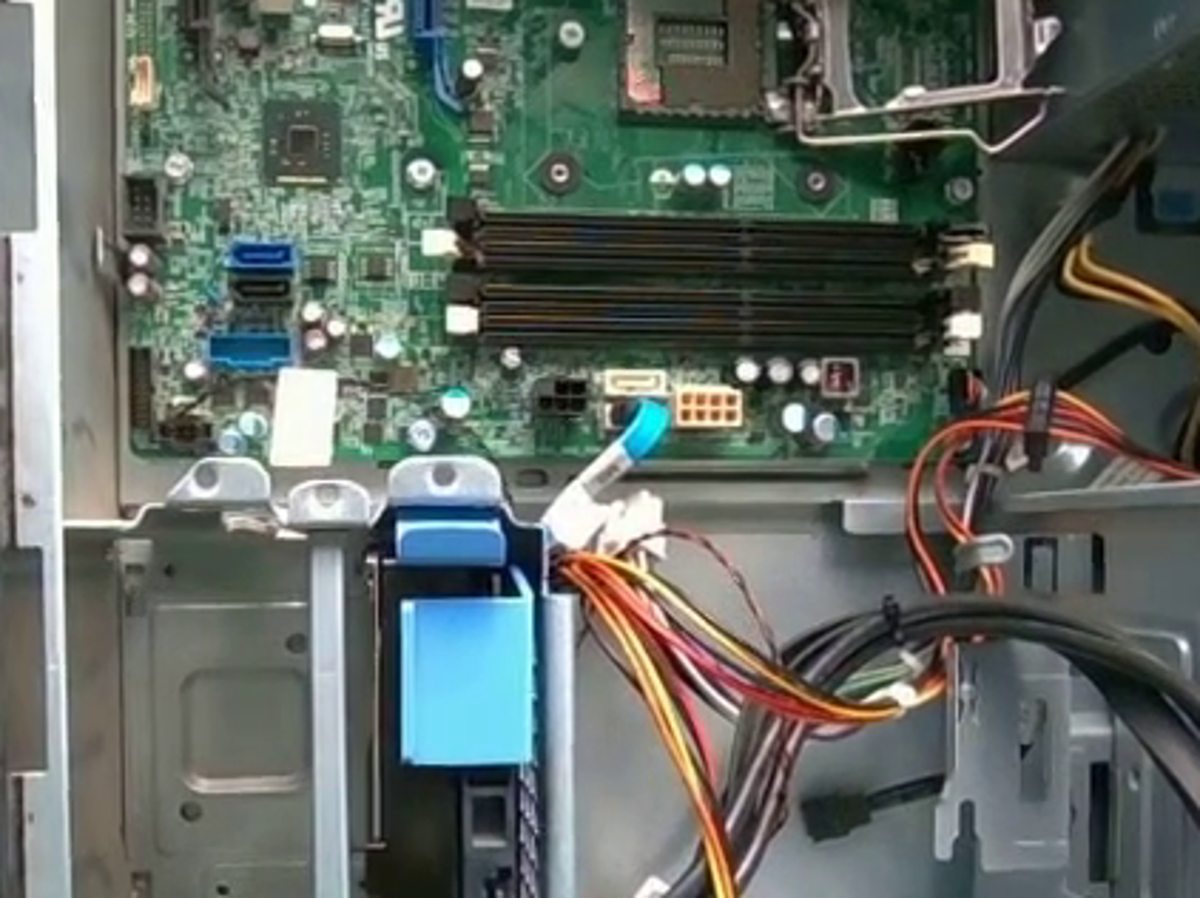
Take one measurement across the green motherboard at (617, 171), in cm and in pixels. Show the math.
True size ≈ 24.5 cm
Opposite edges: (126, 171), (973, 171)
Size in the image = 973 - 126 = 847 px
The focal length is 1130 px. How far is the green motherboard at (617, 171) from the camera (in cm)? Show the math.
Depth = focal length × true size / size in the image = 1130 × 24.5 / 847 = 32.7 cm
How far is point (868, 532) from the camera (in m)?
0.35
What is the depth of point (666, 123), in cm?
32.2
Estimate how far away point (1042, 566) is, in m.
0.34
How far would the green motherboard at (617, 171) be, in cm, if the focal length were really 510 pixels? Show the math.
Depth = focal length × true size / size in the image = 510 × 24.5 / 847 = 14.8 cm
